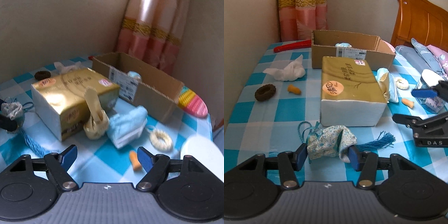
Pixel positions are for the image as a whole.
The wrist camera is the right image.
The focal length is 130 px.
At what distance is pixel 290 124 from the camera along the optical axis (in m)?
0.203

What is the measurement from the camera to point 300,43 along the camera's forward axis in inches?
15.78

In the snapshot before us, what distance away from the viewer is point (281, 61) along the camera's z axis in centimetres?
33.3

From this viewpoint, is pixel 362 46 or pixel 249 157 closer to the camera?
pixel 249 157

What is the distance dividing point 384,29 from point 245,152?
4.517 ft

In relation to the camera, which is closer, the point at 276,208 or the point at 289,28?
the point at 276,208

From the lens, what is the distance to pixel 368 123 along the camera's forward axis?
0.205 meters

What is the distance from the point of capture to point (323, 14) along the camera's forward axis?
51.6 centimetres

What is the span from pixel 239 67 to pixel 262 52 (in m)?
0.167

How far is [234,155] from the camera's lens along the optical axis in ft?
0.492

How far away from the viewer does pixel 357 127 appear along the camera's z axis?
0.212 m

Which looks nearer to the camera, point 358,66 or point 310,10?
point 358,66

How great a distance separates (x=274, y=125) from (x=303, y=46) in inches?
12.78

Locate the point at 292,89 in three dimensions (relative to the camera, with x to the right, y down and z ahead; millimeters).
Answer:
(-86, -46, 243)

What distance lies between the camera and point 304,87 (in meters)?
0.265

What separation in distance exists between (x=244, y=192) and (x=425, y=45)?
4.961 feet

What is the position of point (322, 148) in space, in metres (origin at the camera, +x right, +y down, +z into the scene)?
(-0.015, 0.041, 0.138)

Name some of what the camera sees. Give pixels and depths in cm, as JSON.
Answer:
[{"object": "gold tissue pack", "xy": [346, 86], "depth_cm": 18.2}, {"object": "blue-and-white floral pouch", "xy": [329, 141], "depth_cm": 14.1}, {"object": "white tissue", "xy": [288, 70], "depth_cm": 25.5}, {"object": "blue tassel", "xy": [377, 141], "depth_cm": 19.1}, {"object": "cardboard box", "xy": [351, 50], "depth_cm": 28.0}]
